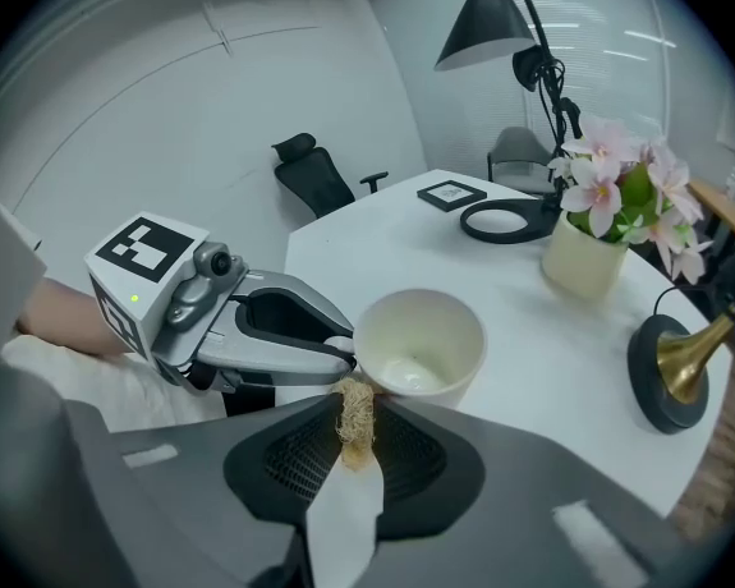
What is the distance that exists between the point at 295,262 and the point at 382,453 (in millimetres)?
454

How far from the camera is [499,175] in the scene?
4.094 ft

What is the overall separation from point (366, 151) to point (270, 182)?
91.3 cm

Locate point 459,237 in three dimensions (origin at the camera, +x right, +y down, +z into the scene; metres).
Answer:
(0.163, -0.101, 0.319)

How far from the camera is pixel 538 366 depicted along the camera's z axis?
0.480 ft

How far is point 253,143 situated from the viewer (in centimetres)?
106.6

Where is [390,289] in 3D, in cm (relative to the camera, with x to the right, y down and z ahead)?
(3.4, -0.7, 28.7)

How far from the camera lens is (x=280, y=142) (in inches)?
45.87

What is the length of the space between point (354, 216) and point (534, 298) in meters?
0.484

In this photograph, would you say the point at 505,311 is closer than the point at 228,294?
No

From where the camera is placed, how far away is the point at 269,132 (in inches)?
42.69

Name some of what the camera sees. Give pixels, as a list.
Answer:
- cup (422, 343)

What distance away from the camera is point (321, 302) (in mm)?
154

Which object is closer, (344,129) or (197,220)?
(197,220)

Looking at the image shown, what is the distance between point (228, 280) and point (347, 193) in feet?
5.186

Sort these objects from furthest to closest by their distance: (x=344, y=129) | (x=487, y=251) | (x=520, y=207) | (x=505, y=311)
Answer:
(x=344, y=129) > (x=520, y=207) > (x=487, y=251) > (x=505, y=311)

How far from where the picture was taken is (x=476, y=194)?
388 millimetres

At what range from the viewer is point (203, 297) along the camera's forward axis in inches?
4.12
